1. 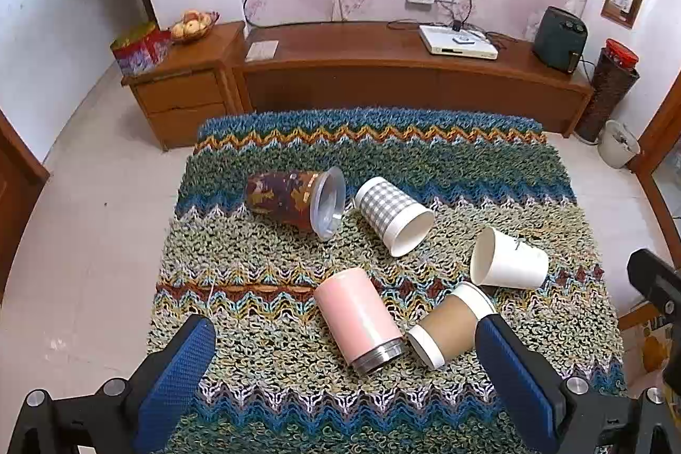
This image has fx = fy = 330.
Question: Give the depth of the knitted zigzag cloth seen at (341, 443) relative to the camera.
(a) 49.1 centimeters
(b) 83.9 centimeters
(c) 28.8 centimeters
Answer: (c) 28.8 centimeters

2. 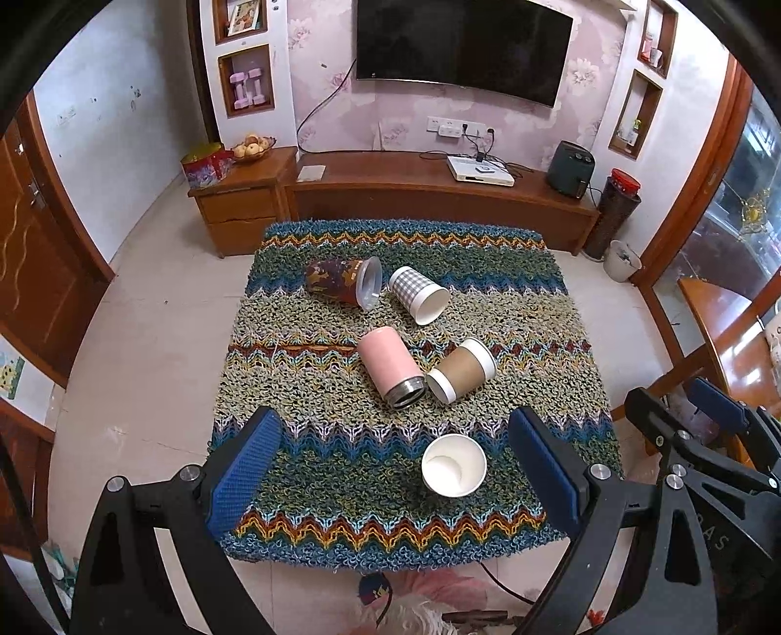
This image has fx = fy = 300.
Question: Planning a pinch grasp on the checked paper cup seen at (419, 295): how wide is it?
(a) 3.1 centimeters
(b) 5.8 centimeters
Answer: (b) 5.8 centimeters

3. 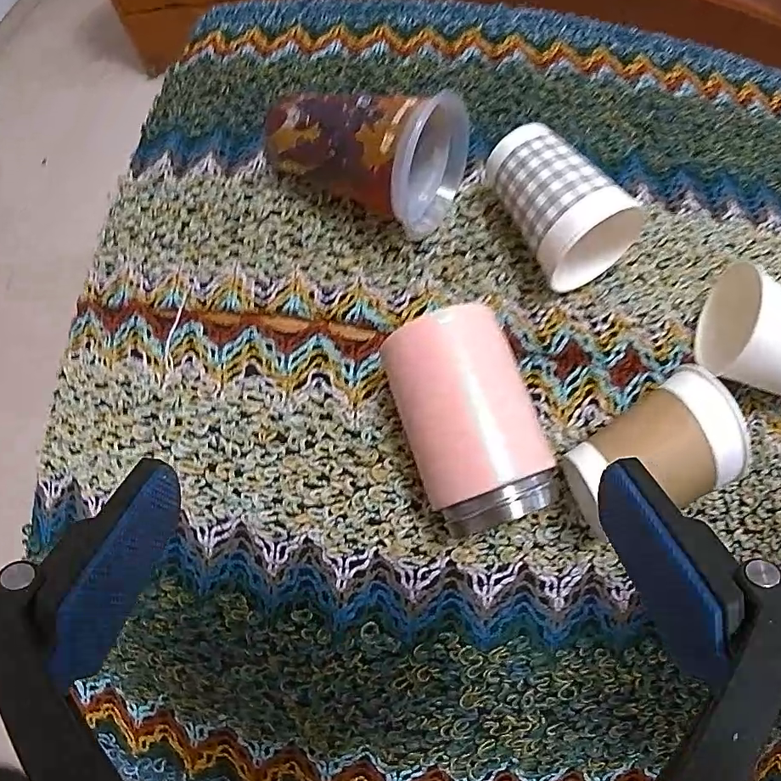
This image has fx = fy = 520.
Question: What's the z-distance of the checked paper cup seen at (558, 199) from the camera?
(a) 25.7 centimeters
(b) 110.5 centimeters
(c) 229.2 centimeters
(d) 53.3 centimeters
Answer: (a) 25.7 centimeters

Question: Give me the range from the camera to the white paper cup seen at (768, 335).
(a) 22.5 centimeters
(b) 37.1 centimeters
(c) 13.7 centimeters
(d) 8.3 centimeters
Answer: (a) 22.5 centimeters

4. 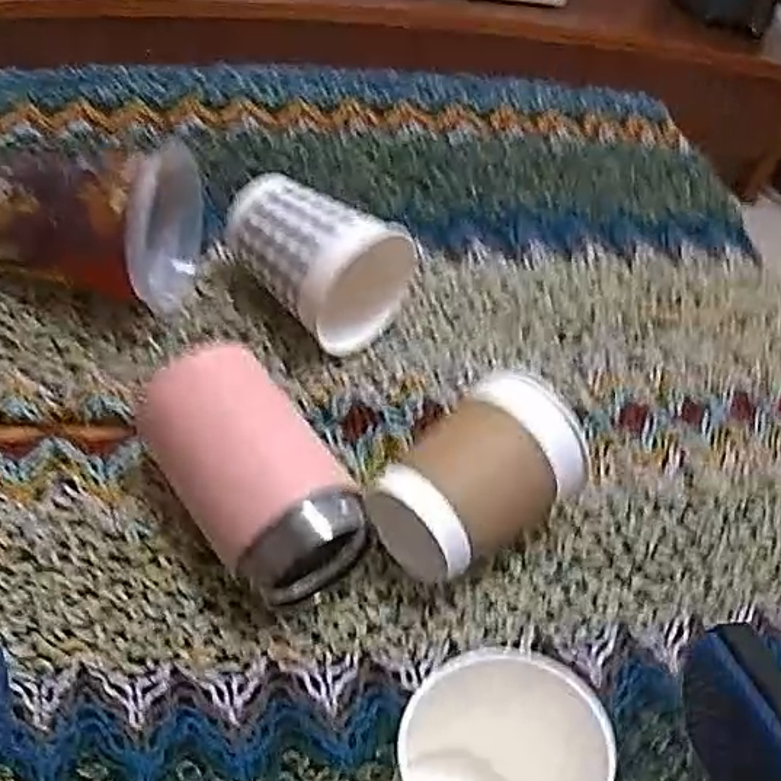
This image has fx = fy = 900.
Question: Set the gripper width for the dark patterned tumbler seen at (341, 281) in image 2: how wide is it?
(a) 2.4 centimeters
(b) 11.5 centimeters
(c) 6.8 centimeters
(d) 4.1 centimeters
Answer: (c) 6.8 centimeters

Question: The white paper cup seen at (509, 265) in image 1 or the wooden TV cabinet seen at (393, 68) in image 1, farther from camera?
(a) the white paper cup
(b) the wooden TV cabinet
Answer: (b) the wooden TV cabinet

